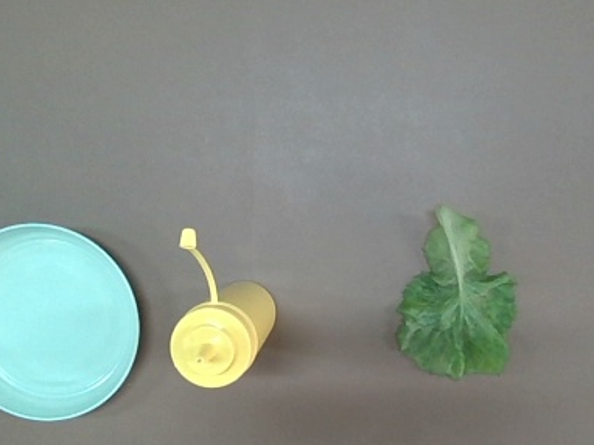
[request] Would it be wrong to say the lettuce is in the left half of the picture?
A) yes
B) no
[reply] A
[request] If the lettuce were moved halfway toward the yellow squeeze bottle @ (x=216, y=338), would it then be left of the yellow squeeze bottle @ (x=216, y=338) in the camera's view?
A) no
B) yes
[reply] A
